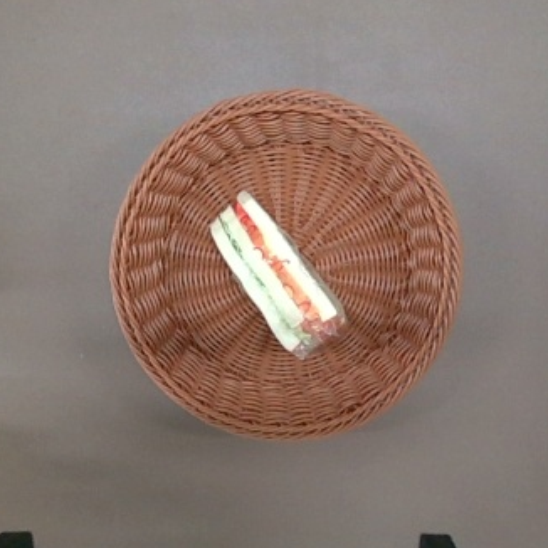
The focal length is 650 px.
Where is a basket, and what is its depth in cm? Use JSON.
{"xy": [390, 217], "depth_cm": 57.5}
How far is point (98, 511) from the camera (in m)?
0.655
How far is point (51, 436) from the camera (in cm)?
63.7
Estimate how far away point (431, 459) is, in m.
0.642
